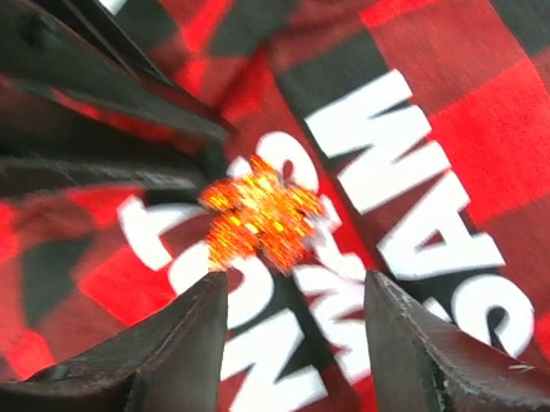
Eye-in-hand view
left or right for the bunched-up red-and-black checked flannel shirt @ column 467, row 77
Right.
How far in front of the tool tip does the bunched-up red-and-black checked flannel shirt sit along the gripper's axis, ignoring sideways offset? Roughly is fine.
6 centimeters.
